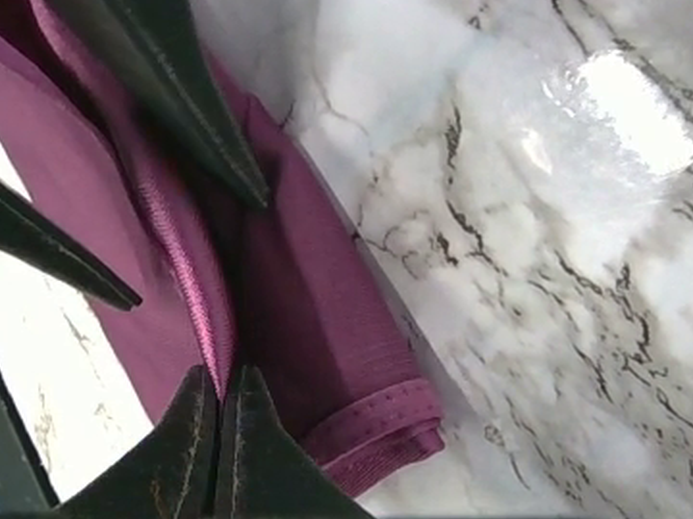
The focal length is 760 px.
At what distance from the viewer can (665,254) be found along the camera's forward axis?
122 millimetres

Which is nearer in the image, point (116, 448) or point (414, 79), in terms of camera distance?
point (414, 79)

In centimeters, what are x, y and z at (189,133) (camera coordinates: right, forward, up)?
(-2.9, 14.0, 2.4)

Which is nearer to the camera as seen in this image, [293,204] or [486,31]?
[486,31]

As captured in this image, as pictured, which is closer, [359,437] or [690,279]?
[690,279]

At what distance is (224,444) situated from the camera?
0.103 meters

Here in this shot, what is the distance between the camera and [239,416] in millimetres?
113

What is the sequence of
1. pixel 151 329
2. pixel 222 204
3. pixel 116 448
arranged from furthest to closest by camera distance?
1. pixel 116 448
2. pixel 151 329
3. pixel 222 204

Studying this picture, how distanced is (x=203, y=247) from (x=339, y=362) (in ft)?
0.117

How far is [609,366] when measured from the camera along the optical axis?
13.1 centimetres

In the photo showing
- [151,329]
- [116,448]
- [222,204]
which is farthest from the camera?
[116,448]

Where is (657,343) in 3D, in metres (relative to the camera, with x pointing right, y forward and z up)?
(0.049, 0.125, -0.013)

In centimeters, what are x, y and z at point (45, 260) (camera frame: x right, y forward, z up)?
(-5.2, 12.7, 0.0)

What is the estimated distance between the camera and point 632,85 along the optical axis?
11.9cm

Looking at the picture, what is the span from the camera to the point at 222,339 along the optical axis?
0.447ft

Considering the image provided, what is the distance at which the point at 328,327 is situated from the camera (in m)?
0.153

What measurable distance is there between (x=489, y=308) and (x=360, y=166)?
39 mm

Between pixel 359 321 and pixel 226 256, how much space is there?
0.034 m

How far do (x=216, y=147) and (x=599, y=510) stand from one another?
0.314ft

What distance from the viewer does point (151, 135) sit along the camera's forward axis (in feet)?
0.517

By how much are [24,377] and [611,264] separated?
0.247 meters

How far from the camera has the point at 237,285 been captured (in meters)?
0.162

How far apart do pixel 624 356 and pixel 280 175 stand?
76 millimetres
